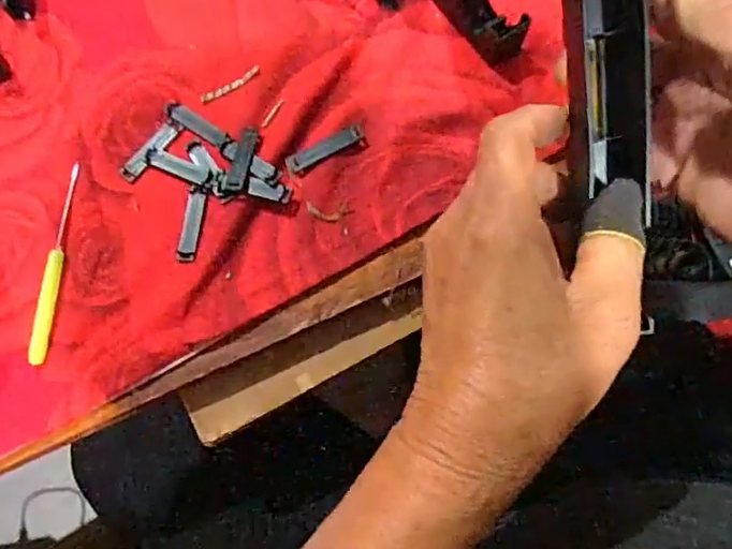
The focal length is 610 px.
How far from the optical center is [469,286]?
0.695ft

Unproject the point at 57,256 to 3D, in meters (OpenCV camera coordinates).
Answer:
(-0.174, -0.010, 0.345)

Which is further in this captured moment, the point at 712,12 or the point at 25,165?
the point at 25,165

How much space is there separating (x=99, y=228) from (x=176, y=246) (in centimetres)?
4.7

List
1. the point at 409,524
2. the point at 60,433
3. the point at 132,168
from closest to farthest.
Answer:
1. the point at 409,524
2. the point at 60,433
3. the point at 132,168

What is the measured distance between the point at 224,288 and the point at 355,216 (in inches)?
3.34

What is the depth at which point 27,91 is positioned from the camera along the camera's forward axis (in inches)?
14.71

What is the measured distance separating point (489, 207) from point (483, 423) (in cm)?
7.3

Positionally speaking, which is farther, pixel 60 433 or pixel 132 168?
pixel 132 168

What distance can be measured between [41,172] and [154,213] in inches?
2.91

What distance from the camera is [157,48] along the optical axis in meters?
0.386

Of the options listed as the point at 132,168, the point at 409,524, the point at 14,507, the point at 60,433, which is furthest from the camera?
the point at 14,507

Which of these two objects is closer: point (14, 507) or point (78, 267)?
point (78, 267)

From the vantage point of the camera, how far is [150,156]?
36.4 centimetres

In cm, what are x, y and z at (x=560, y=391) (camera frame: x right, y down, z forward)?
(6.4, 3.8, 20.0)

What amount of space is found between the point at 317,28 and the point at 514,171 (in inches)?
8.61

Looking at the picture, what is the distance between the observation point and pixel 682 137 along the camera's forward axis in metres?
0.268

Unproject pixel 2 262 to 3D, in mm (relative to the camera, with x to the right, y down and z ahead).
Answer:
(-203, -7, 342)

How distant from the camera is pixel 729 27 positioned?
0.684 feet

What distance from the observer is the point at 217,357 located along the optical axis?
1.094 ft

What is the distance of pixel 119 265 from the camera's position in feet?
1.133

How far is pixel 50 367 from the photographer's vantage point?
0.328 meters

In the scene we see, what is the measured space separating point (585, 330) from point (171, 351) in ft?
0.709
